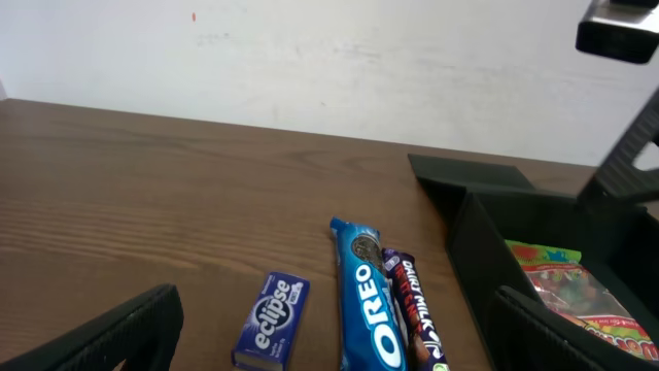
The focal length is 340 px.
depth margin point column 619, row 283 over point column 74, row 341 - 12.1in
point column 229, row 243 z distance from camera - 13.8in
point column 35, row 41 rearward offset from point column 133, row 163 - 3.8in
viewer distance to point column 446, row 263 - 14.4in
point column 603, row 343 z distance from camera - 2.5in
